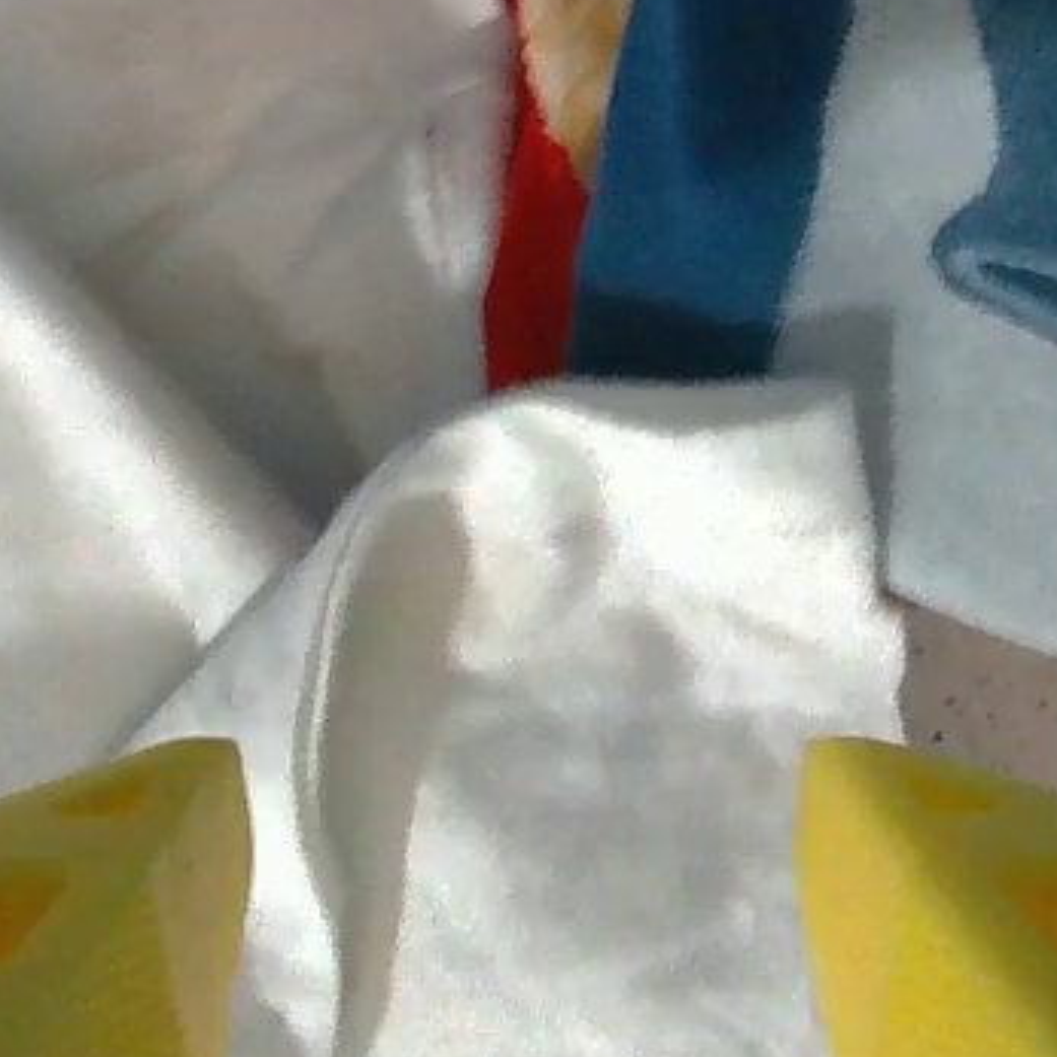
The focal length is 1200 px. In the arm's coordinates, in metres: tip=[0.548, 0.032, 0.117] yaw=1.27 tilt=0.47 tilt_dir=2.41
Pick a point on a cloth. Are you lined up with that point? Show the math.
Cloth: at (1043, 89)
Spot straight below the gripper: (440, 642)
Error right in the image ≈ 0.038 m
Error up in the image ≈ 0.054 m
Image right, in the arm's axes = (cos(yaw), sin(yaw)) = (cos(1.27), sin(1.27)) = (0.296, 0.955)
Image up, in the arm's axes = (-sin(yaw), cos(yaw)) = (-0.955, 0.296)
Move = error right × image right + error up × image up = 0.038 × (0.296, 0.955) + 0.054 × (-0.955, 0.296) = (-0.040, 0.052) m
New position = tip + move = (0.548, 0.032) + (-0.040, 0.052) = (0.508, 0.084) m
Distance to move = √((-0.040)² + 0.052²) = 0.066 m
Lined up (within 0.02 m)? 0.066 ≥ 0.02, so no
